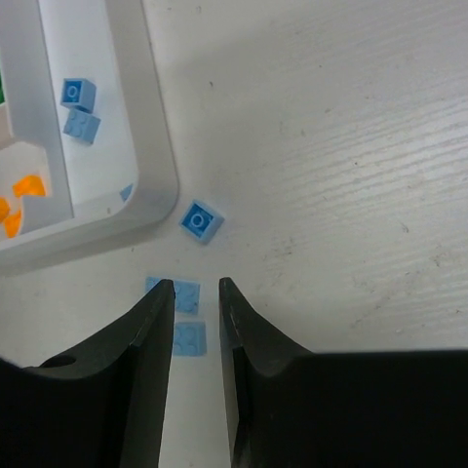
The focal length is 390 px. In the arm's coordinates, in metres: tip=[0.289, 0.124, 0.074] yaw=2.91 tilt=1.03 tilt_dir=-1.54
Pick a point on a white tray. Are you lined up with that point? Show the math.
White tray: at (46, 41)
Going straight down, the gripper lands at: (240, 283)
Error right in the image ≈ -0.124 m
Error up in the image ≈ 0.156 m
Image right, in the arm's axes = (cos(yaw), sin(yaw)) = (cos(2.91), sin(2.91)) = (-0.973, 0.230)
Image up, in the arm's axes = (-sin(yaw), cos(yaw)) = (-0.230, -0.973)
Move = error right × image right + error up × image up = -0.124 × (-0.973, 0.230) + 0.156 × (-0.230, -0.973) = (0.085, -0.180) m
Target = tip + move = (0.289, 0.124) + (0.085, -0.180) = (0.374, -0.056) m
Distance to move = √(0.085² + (-0.180)²) = 0.199 m
Lined up (within 0.02 m)? 0.199 ≥ 0.02, so no
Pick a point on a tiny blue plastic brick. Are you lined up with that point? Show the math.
Tiny blue plastic brick: at (202, 221)
Going straight down, the gripper lands at: (240, 283)
Error right in the image ≈ -0.014 m
Error up in the image ≈ 0.031 m
Image right, in the arm's axes = (cos(yaw), sin(yaw)) = (cos(2.91), sin(2.91)) = (-0.973, 0.230)
Image up, in the arm's axes = (-sin(yaw), cos(yaw)) = (-0.230, -0.973)
Move = error right × image right + error up × image up = -0.014 × (-0.973, 0.230) + 0.031 × (-0.230, -0.973) = (0.006, -0.033) m
Target = tip + move = (0.289, 0.124) + (0.006, -0.033) = (0.295, 0.091) m
Distance to move = √(0.006² + (-0.033)²) = 0.034 m
Lined up (within 0.02 m)? 0.034 ≥ 0.02, so no
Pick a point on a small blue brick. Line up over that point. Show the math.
Small blue brick: at (189, 333)
Going straight down, the gripper lands at: (240, 283)
Error right in the image ≈ -0.024 m
Error up in the image ≈ -0.025 m
Image right, in the arm's axes = (cos(yaw), sin(yaw)) = (cos(2.91), sin(2.91)) = (-0.973, 0.230)
Image up, in the arm's axes = (-sin(yaw), cos(yaw)) = (-0.230, -0.973)
Move = error right × image right + error up × image up = -0.024 × (-0.973, 0.230) + (-0.025) × (-0.230, -0.973) = (0.029, 0.019) m
Target = tip + move = (0.289, 0.124) + (0.029, 0.019) = (0.318, 0.143) m
Distance to move = √(0.029² + 0.019²) = 0.035 m
Lined up already (within 0.02 m)? 0.035 ≥ 0.02, so no
